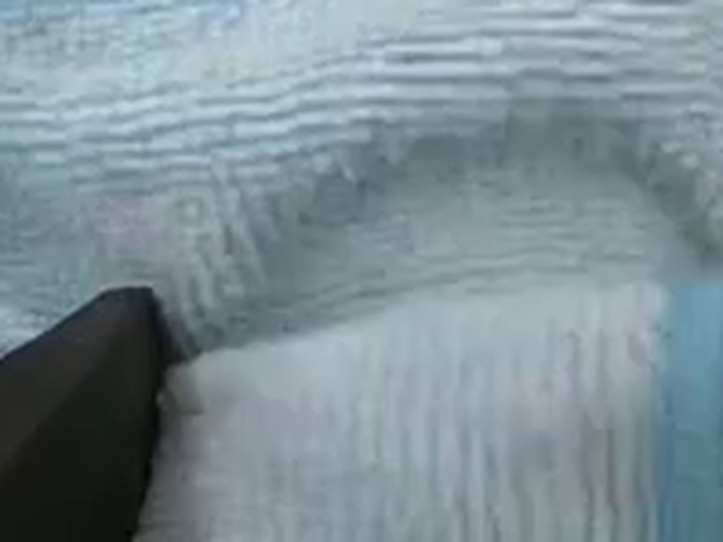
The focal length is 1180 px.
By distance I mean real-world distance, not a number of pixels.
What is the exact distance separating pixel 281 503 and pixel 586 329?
2.9 cm

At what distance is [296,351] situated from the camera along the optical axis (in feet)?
0.341

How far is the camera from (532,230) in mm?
104

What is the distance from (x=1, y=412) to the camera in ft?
0.263

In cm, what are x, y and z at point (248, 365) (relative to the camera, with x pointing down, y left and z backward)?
(0.8, 1.0, -10.4)

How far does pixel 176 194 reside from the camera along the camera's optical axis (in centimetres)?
10.4

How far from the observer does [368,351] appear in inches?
4.00

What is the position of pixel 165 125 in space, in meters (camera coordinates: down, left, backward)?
(-0.013, 0.018, -0.104)

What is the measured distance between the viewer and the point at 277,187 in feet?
0.339

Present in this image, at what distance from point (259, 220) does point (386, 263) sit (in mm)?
12

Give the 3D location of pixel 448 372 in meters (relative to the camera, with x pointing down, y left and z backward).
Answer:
(0.008, -0.007, -0.098)

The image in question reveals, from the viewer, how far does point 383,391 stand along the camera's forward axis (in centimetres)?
9.9

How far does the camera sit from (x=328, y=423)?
9.9 cm

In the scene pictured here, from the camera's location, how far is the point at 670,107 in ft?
0.331
